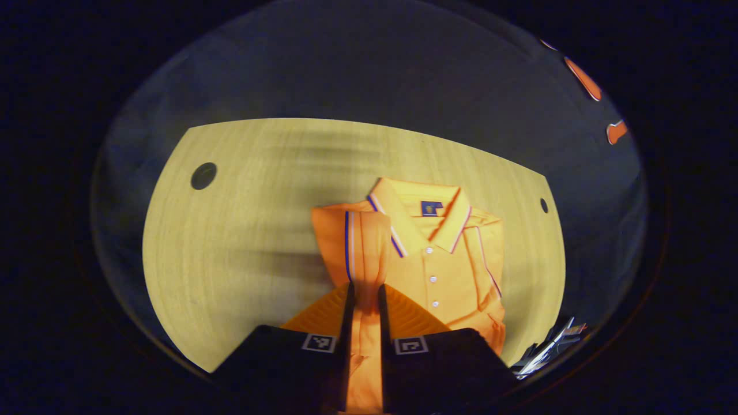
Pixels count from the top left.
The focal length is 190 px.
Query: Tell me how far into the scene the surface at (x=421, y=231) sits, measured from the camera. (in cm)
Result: 27.0cm
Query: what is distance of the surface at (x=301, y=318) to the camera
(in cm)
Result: 9.0cm
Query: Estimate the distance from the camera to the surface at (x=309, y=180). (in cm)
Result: 27.5cm
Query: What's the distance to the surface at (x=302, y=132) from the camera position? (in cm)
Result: 30.6cm
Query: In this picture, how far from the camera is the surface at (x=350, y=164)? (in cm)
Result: 30.1cm
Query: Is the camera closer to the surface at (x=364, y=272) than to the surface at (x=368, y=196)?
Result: yes
